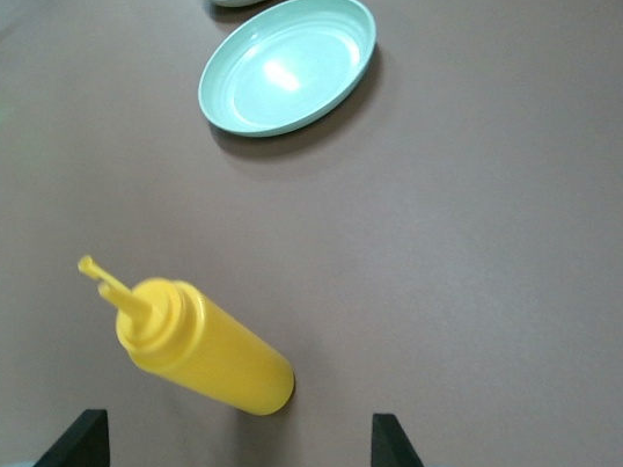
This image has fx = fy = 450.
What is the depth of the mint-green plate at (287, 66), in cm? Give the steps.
Physical size ≈ 19.6 cm
Edge pixels: (204, 112), (373, 20)
Size in pixels = √((373 - 204)² + (112 - 20)²) = 192 px
Depth = focal length · physical size / size in pixels = 450 · 19.6 / 192 = 45.9 cm
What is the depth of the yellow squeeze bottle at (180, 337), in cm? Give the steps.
Physical size ≈ 4.5 cm
Edge pixels: (164, 378), (200, 292)
Size in pixels = √((200 - 164)² + (378 - 292)²) = 93 px
Depth = focal length · physical size / size in pixels = 450 · 4.5 / 93 = 21.8 cm
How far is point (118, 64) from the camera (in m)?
0.66
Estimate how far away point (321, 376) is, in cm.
32.3
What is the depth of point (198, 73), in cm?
56.3
